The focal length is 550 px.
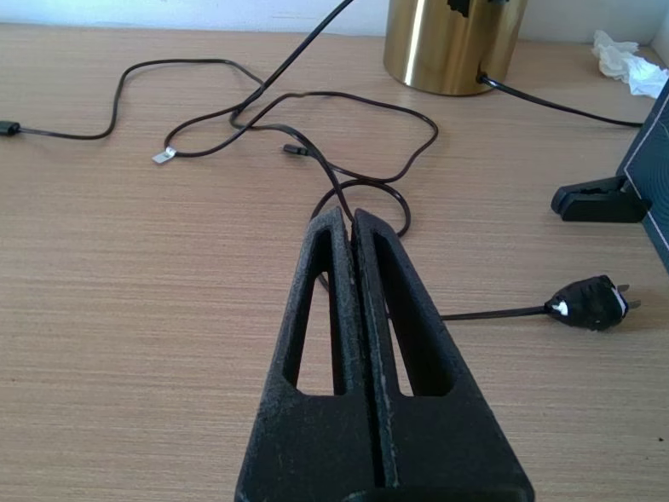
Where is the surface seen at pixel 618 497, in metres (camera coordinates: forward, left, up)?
(0.279, -0.138, -0.120)

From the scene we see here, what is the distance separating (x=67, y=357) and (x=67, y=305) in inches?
1.50

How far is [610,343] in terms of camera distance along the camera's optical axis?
1.124 ft

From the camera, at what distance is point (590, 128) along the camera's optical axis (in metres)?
0.49

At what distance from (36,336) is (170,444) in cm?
11.0

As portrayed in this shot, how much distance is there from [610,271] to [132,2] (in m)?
0.51

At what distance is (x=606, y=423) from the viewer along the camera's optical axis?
12.05 inches

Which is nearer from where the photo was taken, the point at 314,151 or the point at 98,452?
the point at 98,452

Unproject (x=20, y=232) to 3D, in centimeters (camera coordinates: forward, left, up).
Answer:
(37.0, 21.6, 1.3)

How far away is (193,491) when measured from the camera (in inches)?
10.35

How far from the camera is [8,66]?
0.51 m

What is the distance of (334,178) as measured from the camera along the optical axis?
1.360 ft

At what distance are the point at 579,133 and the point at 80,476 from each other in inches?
17.77

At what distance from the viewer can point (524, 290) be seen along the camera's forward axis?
36.7cm

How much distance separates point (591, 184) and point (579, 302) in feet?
0.35

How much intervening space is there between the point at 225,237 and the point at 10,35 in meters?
0.38

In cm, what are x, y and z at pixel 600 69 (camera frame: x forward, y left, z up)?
(55.4, -25.9, 17.7)

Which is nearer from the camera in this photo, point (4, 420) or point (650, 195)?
point (4, 420)

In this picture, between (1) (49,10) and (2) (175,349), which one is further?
(1) (49,10)

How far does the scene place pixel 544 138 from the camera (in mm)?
477

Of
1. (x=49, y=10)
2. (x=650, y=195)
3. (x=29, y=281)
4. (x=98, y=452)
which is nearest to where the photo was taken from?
(x=98, y=452)

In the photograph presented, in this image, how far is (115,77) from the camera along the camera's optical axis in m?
0.51

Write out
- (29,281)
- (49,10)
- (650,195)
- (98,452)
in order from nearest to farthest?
(98,452) → (29,281) → (650,195) → (49,10)
